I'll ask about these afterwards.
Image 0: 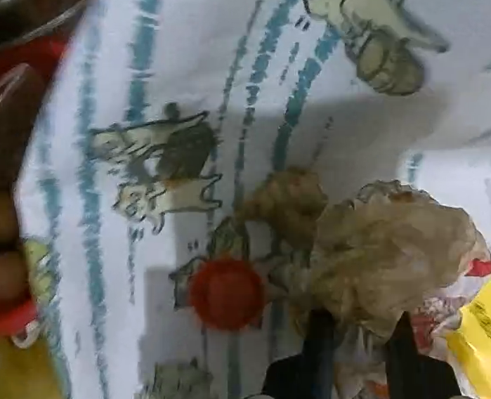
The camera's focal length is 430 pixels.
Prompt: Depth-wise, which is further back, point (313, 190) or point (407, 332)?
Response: point (313, 190)

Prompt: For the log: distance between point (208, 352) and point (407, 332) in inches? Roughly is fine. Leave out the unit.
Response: 4

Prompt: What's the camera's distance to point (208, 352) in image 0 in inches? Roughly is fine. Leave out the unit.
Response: 7

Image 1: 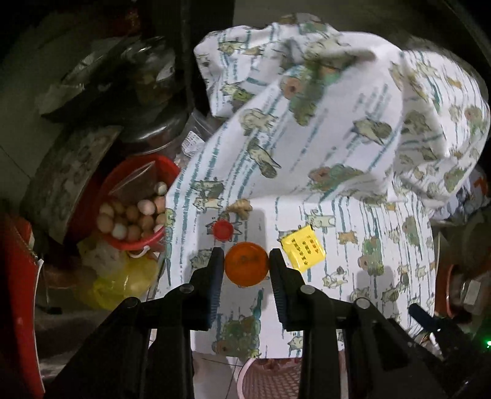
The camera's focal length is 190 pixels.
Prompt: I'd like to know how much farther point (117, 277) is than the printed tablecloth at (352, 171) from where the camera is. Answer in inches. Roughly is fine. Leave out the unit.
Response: 4

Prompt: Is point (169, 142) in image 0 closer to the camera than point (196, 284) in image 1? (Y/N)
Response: N

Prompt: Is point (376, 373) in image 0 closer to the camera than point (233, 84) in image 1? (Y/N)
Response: Y

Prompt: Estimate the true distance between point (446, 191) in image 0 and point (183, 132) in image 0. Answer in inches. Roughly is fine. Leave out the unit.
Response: 5

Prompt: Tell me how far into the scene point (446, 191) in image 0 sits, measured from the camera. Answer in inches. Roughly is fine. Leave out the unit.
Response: 7

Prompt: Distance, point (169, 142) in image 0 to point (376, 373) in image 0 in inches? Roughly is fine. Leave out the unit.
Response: 4

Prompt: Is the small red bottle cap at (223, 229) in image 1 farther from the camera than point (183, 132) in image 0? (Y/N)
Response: Y

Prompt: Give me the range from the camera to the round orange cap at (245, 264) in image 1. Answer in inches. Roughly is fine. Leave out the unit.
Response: 5

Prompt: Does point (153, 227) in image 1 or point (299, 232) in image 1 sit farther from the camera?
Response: point (153, 227) in image 1

